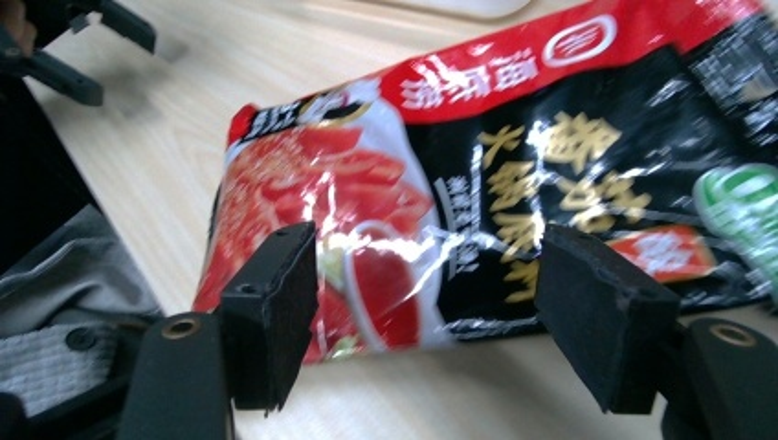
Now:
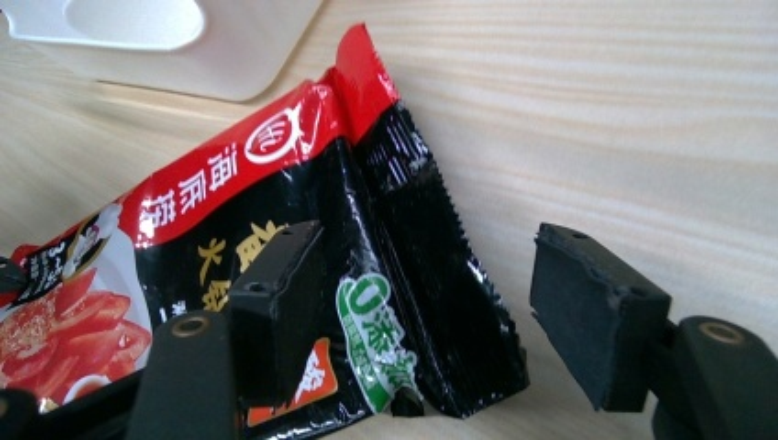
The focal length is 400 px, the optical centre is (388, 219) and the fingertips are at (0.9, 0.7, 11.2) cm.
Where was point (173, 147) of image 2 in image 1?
[397, 53]
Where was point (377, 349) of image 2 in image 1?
[775, 235]
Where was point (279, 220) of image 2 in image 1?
[594, 114]
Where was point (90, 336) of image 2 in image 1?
[368, 187]
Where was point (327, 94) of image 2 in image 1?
[647, 6]
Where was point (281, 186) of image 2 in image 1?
[593, 85]
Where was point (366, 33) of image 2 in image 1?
out of view
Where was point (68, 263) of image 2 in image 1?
[305, 113]
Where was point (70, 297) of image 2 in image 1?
[325, 145]
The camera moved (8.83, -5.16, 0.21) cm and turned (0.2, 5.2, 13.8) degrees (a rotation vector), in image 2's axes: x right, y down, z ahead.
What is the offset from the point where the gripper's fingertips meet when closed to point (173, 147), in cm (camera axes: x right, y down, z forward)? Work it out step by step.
In image 1: (397, 53)
Lens distortion: small
With the camera's turn undone = (397, 53) rotated by (-0.2, -5.2, -13.8) degrees = (321, 61)
Shift in x = 321 - 173 = 148 px
Pixels from centre = 321 - 388 = -67 px
Depth = (focal length * move right - pixels from centre * move ahead) / shift = (400 * 8.83 - (-67) * 0.21) / 148 = (3532 - (-14.07)) / 148 = 3546.07 / 148 = 24.0 cm
Right of the camera = (x - centre x) * depth / focal length = (173 - 388) * 24.0 / 400 = -12.9 cm
Down from the camera = (y - centre y) * depth / focal length = (147 - 219) * 24.0 / 400 = -4.3 cm
Offset = (right, down, depth) - fingertips = (-12.9, -4.3, 24.0) - (0.9, 0.7, 11.2) = (-13.8, -5.0, 12.8) cm
Between the fingers? no
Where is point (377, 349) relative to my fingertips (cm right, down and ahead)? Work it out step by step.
In image 1: (775, 235)
Lens distortion: small
With the camera's turn undone = (775, 235) rotated by (-0.2, -5.2, -13.8) degrees = (704, 154)
Shift in x = 704 - 377 = 327 px
Pixels from centre = 704 - 388 = 316 px
Depth = (focal length * move right - pixels from centre * move ahead) / shift = (400 * 8.83 - 316 * 0.21) / 327 = (3532 - 66.36) / 327 = 3465.64 / 327 = 10.6 cm
Right of the camera = (x - centre x) * depth / focal length = (377 - 388) * 10.6 / 400 = -0.3 cm
Down from the camera = (y - centre y) * depth / focal length = (349 - 219) * 10.6 / 400 = 3.4 cm
Offset = (right, down, depth) - fingertips = (-0.3, 3.4, 10.6) - (0.9, 0.7, 11.2) = (-1.2, 2.7, -0.6) cm
Between the fingers? no
